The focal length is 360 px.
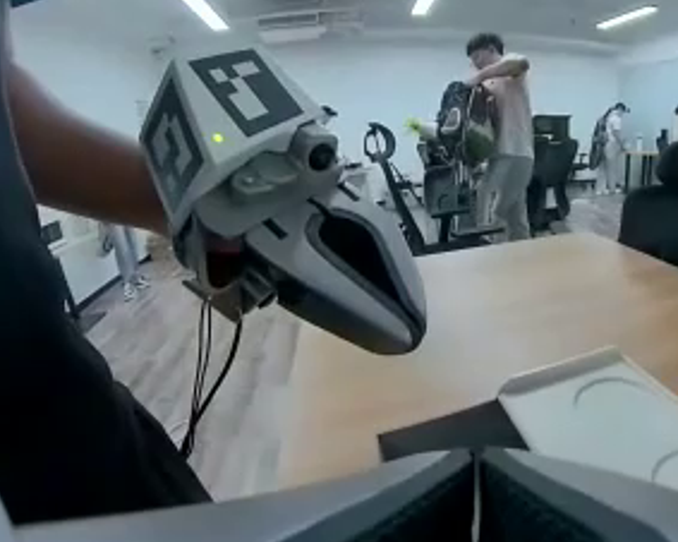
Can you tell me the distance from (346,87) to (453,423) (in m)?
5.411

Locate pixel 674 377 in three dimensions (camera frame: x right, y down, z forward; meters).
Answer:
(0.395, 0.140, 0.305)

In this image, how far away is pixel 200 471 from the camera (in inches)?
56.14

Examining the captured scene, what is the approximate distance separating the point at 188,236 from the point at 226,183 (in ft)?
0.126

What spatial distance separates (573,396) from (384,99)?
210.67 inches

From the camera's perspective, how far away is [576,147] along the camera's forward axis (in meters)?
2.159

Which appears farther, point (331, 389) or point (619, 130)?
point (619, 130)

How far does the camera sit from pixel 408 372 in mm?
478

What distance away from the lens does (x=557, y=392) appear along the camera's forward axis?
27.4 centimetres

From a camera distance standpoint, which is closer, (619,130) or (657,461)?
(657,461)

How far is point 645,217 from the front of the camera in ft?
2.430

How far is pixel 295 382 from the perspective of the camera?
516 millimetres

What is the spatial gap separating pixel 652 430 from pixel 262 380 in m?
1.928

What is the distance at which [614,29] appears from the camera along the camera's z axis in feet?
12.927

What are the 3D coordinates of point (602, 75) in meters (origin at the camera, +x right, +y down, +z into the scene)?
(3.923, -3.234, 4.267)

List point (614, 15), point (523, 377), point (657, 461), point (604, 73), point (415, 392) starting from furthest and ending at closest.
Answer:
1. point (604, 73)
2. point (614, 15)
3. point (415, 392)
4. point (523, 377)
5. point (657, 461)

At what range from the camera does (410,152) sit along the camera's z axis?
5.097 metres

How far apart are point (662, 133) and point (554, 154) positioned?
137.60 inches

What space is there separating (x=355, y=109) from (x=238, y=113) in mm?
5333

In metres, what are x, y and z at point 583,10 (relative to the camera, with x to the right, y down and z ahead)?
(3.423, -4.183, 4.000)

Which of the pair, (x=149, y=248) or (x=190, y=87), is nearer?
(x=190, y=87)

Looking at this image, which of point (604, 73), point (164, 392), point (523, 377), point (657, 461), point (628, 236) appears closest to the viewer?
point (657, 461)

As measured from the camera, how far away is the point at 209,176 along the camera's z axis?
0.175 meters
